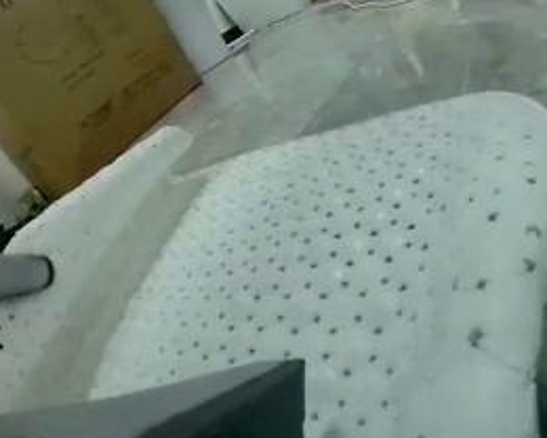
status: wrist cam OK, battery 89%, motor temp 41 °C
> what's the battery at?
Battery is at 89%
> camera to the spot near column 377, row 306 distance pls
14.3 centimetres
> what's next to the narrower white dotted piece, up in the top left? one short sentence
A cardboard box is next to the narrower white dotted piece.
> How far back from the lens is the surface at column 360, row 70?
40.5 centimetres
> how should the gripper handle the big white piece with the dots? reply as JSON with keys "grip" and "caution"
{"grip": "take it by an edge with light, even force", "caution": "move slowly and don't poke or drag the jaw tips across the surface"}
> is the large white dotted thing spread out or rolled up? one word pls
Spread
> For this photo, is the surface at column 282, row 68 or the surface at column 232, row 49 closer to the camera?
The surface at column 282, row 68
